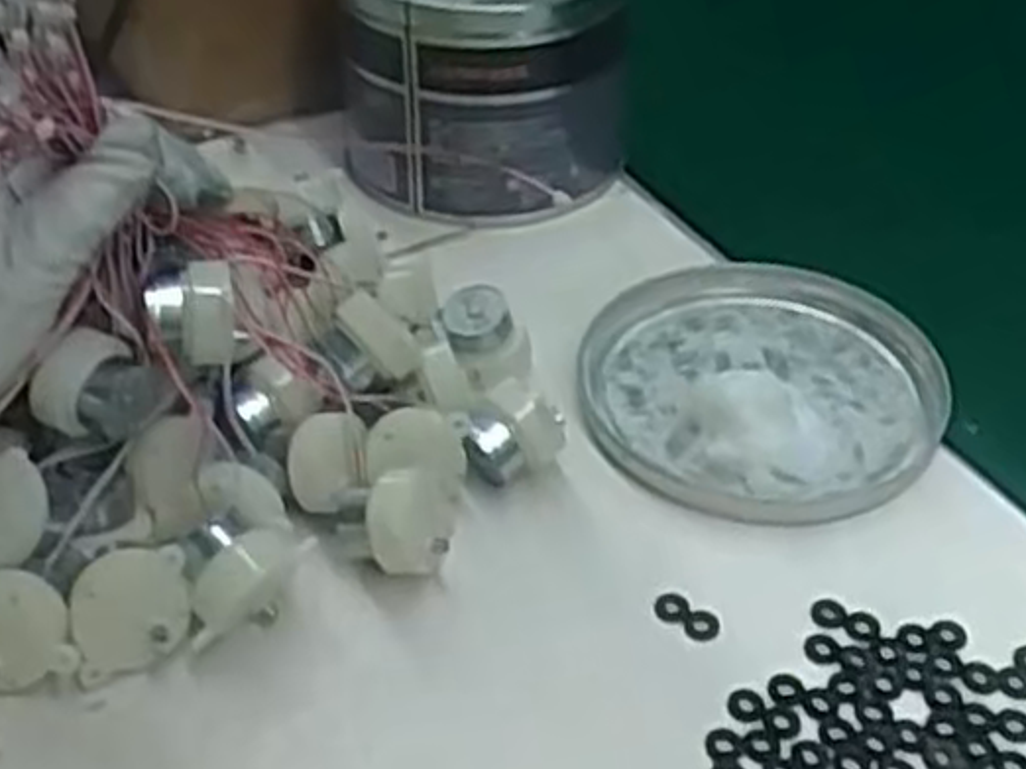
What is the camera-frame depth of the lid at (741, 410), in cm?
50.6
